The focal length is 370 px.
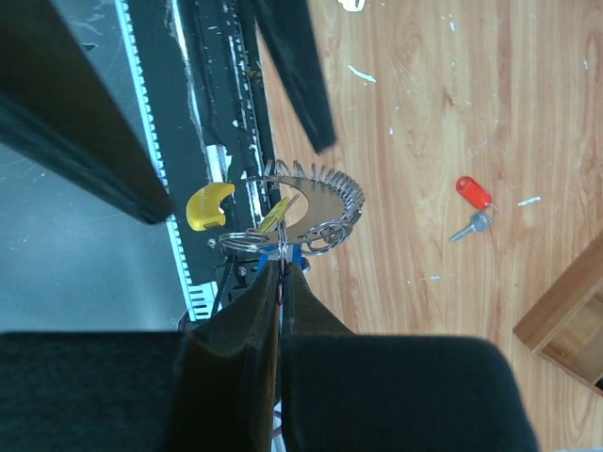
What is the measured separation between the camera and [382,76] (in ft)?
1.336

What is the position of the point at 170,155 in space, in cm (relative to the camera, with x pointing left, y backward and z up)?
(15.3, -43.6, 8.1)

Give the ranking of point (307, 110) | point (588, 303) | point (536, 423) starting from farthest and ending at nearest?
point (536, 423)
point (588, 303)
point (307, 110)

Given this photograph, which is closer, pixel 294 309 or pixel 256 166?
pixel 294 309

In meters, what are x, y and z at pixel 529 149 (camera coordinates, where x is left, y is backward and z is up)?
(-0.268, -0.420, 0.086)

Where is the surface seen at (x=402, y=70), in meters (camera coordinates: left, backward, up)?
(-0.116, -0.405, 0.170)

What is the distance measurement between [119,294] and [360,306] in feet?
1.050

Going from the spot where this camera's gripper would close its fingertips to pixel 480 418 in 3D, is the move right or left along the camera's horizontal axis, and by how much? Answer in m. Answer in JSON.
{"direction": "right", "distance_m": 0.021}

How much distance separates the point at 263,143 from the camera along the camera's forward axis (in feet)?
1.419

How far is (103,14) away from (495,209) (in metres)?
0.501

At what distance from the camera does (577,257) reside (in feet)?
1.472

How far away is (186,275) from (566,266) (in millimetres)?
482

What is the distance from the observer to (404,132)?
0.421m

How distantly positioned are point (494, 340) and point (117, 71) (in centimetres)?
57.5

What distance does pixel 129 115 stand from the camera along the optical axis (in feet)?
1.400

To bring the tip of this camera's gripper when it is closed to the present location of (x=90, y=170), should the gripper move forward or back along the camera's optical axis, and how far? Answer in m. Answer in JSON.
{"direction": "back", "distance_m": 0.076}

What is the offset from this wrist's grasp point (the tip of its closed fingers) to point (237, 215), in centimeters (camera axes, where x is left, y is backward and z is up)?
(6.8, -30.4, 3.0)

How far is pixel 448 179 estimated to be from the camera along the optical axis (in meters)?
0.432

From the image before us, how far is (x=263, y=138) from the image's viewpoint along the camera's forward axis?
43.1 centimetres

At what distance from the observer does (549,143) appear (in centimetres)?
41.8

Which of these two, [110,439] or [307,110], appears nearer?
[110,439]

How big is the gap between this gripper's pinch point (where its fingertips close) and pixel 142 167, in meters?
0.076

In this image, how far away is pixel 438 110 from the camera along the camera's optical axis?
1.357ft

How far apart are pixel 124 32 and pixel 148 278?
0.294 m

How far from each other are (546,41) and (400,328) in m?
0.372

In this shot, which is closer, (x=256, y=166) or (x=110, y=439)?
(x=110, y=439)

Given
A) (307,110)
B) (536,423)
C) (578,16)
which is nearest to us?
(307,110)
